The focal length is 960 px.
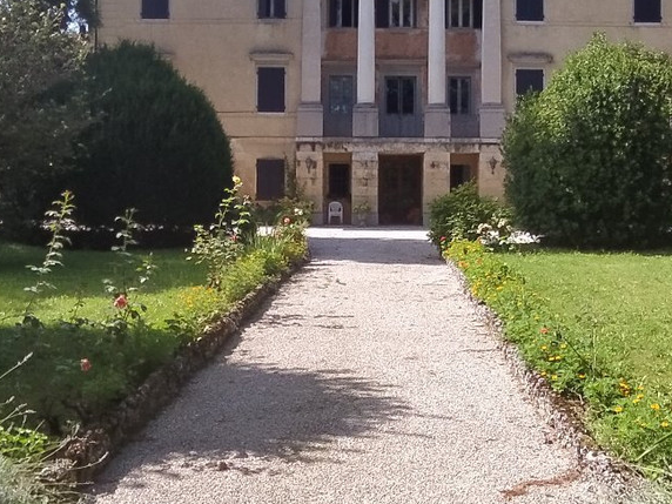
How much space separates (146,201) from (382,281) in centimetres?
623

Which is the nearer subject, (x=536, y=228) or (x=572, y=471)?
(x=572, y=471)

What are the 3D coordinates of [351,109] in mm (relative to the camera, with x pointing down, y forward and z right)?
(-4789, 31906, 539)

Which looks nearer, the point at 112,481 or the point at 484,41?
the point at 112,481

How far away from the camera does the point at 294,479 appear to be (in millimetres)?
5655

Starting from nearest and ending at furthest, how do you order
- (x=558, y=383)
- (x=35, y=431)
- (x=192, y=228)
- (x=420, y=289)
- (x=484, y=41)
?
(x=35, y=431) < (x=558, y=383) < (x=420, y=289) < (x=192, y=228) < (x=484, y=41)

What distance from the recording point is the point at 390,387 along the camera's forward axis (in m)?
8.00

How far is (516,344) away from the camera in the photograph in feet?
29.4

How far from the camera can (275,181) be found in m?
31.7

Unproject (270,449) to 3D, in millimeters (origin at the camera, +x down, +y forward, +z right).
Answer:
(1264, 6296, -414)

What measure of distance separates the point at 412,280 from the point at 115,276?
15.2 feet

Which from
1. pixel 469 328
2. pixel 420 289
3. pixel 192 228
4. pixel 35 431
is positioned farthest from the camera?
pixel 192 228

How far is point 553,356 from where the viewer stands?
7.60m

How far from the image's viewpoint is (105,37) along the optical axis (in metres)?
32.2

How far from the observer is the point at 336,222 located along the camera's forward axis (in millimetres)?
31256

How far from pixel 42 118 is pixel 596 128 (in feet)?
35.2

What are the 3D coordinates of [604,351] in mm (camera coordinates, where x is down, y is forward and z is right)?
(856, 8195, 2311)

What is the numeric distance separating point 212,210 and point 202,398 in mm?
12297

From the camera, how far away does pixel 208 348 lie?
30.4 ft

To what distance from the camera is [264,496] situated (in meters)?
5.39

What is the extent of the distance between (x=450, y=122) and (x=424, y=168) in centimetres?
187

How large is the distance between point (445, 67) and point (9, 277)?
20.2 meters
